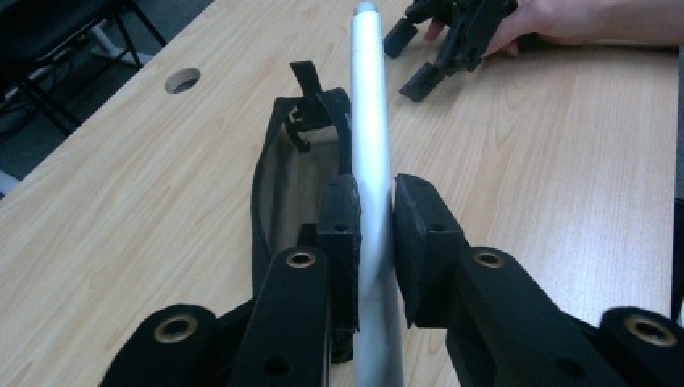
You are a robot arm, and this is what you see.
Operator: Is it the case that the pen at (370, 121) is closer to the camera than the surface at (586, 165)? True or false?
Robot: true
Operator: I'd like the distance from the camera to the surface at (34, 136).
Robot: 147.3cm
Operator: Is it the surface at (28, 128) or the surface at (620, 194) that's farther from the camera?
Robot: the surface at (28, 128)
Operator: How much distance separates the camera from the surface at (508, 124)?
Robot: 31.9cm
